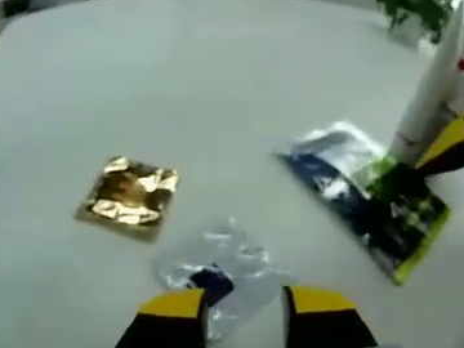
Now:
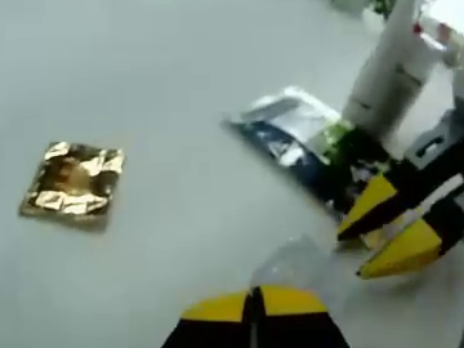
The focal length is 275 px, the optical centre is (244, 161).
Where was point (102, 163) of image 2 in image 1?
[158, 181]
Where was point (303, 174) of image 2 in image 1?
[344, 208]
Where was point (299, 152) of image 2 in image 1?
[342, 186]
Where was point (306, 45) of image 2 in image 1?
[359, 78]
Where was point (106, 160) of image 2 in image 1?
[162, 179]
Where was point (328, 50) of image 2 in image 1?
[380, 84]
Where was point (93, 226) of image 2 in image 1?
[144, 235]
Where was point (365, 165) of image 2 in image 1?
[405, 201]
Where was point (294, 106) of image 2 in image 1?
[342, 140]
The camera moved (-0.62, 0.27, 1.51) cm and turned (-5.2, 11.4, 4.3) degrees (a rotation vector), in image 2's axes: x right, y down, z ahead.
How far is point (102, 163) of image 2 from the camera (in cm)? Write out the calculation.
In image 1: (158, 181)
Lens distortion: too large to triangulate
Depth by eye ≈ 17.0 cm
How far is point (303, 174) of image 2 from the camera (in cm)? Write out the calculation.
In image 1: (344, 208)
Lens distortion: too large to triangulate
Depth by eye ≈ 20.6 cm
